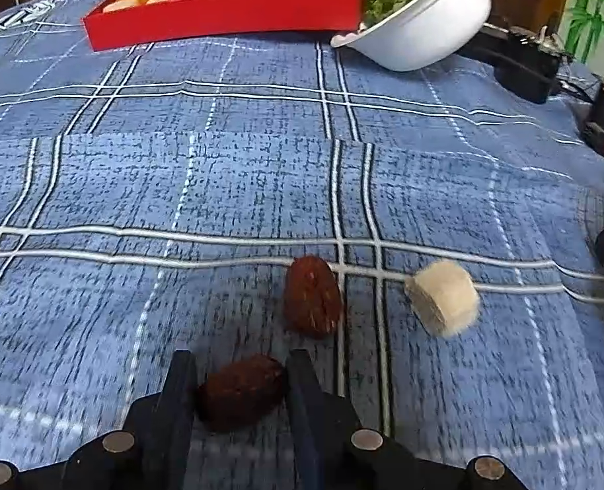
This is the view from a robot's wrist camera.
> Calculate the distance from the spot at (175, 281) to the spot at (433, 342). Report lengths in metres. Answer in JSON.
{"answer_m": 0.100}
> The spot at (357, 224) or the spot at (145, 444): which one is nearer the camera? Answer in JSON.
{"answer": "spot at (145, 444)"}
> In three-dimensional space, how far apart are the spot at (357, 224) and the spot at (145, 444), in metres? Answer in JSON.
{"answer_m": 0.129}
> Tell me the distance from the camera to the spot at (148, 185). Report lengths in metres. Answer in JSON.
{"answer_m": 0.180}
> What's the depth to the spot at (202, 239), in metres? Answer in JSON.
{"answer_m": 0.162}
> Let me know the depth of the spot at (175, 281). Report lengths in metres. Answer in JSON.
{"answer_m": 0.147}
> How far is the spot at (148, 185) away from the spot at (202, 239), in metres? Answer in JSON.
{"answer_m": 0.044}
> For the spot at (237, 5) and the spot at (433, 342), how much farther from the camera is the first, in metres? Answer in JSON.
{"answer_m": 0.140}
